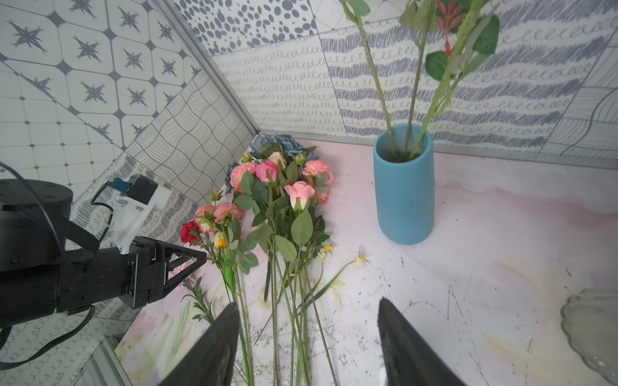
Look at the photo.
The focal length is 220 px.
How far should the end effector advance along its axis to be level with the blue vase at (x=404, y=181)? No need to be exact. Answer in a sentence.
The blue vase at (x=404, y=181) is 19 centimeters ahead.

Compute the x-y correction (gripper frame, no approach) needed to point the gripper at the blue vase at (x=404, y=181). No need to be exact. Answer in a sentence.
It's 12 centimeters right and 3 centimeters down in the gripper's frame.

